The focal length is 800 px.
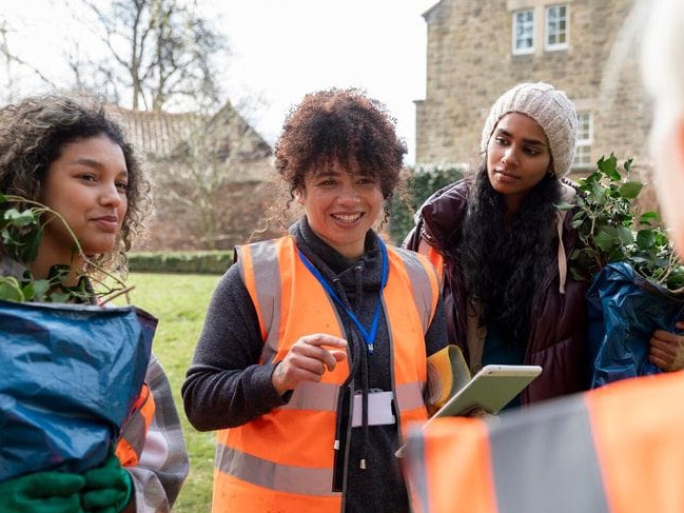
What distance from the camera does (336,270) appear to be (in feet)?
8.40

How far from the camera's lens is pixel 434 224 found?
9.96ft

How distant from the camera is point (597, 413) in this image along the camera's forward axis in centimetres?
70

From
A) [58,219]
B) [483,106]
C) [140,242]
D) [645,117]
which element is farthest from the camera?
[483,106]

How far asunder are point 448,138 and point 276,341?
21278 millimetres

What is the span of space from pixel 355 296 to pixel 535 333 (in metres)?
0.70

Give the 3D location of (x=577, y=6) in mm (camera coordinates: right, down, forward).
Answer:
(6381, -6778, 21405)

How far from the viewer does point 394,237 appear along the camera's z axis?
41.7ft

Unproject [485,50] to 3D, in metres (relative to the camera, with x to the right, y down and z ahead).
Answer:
(4.10, -5.91, 22.67)

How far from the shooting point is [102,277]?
7.74 ft

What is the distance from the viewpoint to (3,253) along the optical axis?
2.14 metres

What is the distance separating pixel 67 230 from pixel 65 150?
13.8 inches

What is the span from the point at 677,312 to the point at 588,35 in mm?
20354

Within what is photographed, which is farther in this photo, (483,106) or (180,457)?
(483,106)

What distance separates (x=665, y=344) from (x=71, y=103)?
208 cm

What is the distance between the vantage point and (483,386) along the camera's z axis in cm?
208

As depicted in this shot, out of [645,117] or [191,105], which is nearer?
[645,117]

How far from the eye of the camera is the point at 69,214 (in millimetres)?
2255

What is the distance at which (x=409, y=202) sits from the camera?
119 inches

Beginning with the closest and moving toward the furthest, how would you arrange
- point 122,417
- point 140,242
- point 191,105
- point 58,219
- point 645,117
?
point 645,117 → point 122,417 → point 58,219 → point 140,242 → point 191,105

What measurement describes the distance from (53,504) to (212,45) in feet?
10.2

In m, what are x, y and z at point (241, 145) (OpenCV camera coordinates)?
(-3.23, -3.58, 26.05)

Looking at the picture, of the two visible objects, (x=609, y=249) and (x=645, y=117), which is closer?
(x=645, y=117)
